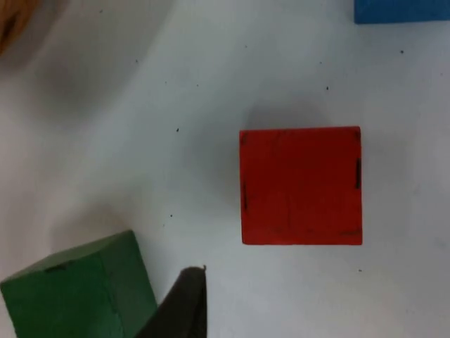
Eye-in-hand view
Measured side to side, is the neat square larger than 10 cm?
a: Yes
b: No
b: No
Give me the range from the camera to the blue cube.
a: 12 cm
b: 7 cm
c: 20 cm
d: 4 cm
c: 20 cm
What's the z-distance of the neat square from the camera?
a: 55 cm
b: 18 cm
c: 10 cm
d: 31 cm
b: 18 cm
